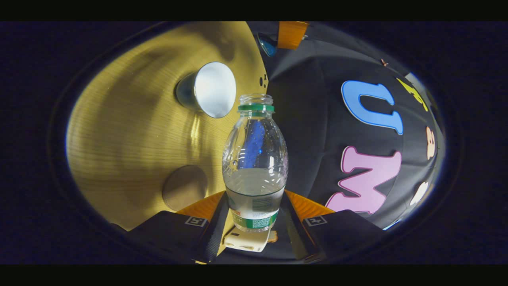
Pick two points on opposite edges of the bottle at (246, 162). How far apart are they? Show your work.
Physical size ≈ 5.7 cm
Opposite edges: (222, 162), (287, 162)
Apparent size = 287 - 222 = 65 px
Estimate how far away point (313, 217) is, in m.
0.078
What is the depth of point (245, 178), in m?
0.106
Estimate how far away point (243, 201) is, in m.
0.113
